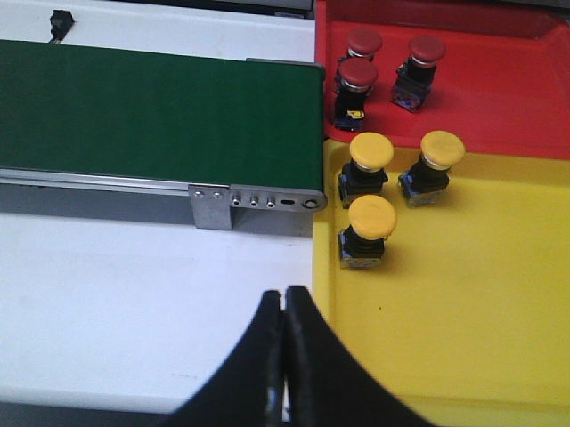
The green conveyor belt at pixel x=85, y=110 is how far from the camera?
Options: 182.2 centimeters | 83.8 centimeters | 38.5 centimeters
38.5 centimeters
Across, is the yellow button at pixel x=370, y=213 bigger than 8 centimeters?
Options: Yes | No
No
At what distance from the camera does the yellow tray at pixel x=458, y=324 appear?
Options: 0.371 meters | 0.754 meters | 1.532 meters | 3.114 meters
0.371 meters
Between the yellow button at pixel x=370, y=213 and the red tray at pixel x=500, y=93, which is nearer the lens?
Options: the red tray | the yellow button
the yellow button
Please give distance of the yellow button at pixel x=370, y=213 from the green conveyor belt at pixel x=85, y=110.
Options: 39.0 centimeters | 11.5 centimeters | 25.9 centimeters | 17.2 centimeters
25.9 centimeters
